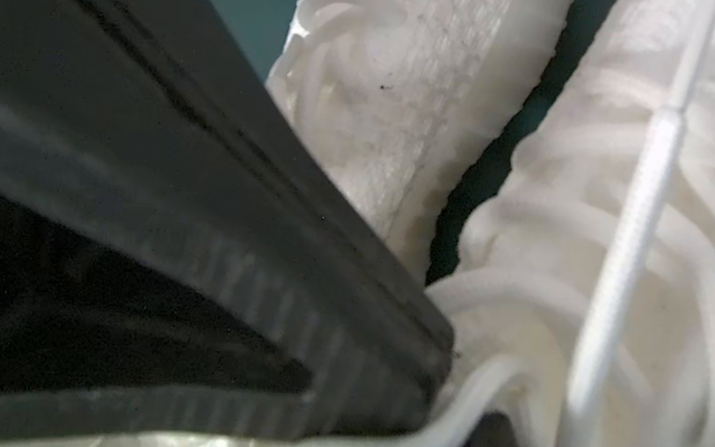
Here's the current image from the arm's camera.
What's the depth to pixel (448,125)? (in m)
0.156m
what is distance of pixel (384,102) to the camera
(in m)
0.152m
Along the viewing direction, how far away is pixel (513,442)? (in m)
0.088m
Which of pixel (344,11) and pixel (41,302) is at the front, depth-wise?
pixel (41,302)
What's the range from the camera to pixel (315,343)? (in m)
0.077m
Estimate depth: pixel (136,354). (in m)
0.084m
